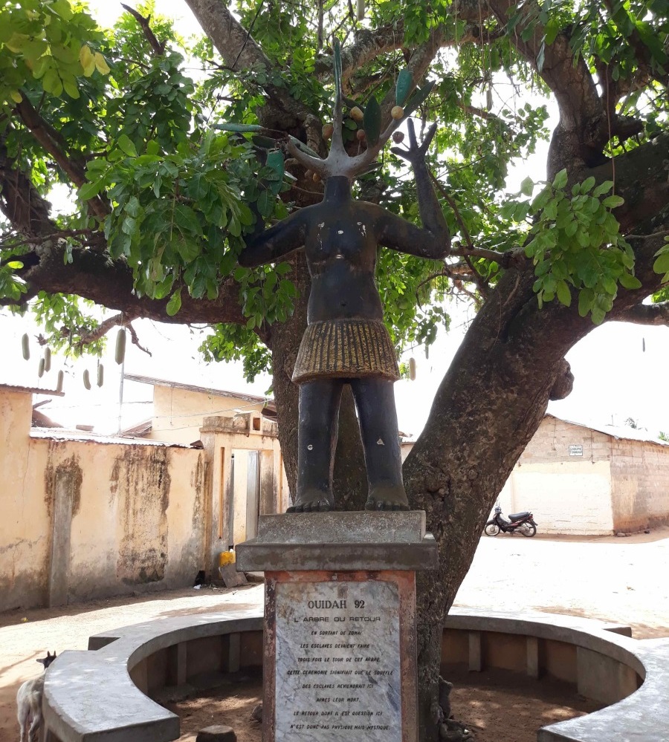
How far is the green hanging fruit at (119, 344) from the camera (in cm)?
687.5
